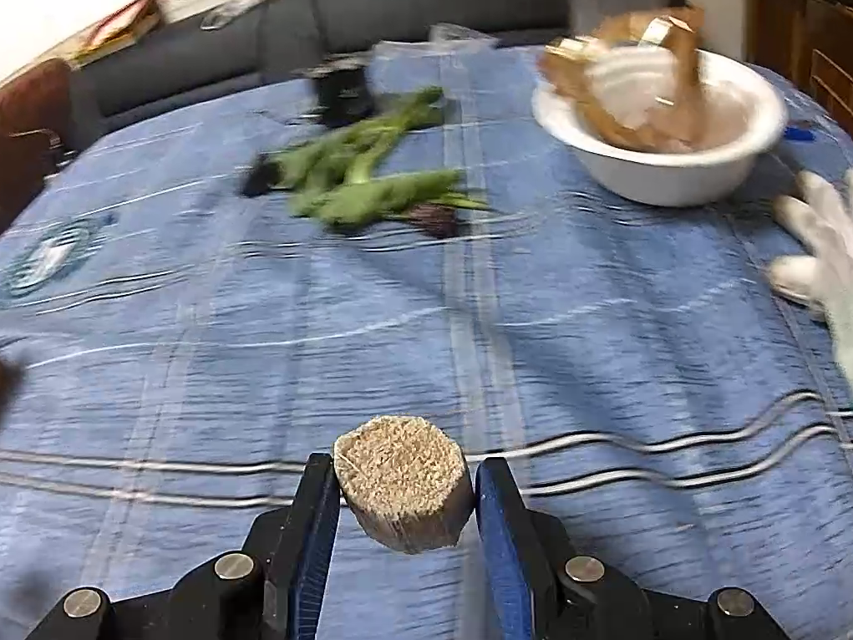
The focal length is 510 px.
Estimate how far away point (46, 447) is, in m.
0.225
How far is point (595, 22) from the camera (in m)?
0.328
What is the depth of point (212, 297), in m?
0.279
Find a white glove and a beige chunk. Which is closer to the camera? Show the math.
White glove: pixel (839, 274), depth ≈ 16.4 cm
Beige chunk: pixel (403, 477), depth ≈ 11.3 cm
Comparison: 11.3 < 16.4
Closer: beige chunk
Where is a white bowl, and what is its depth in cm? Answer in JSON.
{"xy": [686, 180], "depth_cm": 22.3}
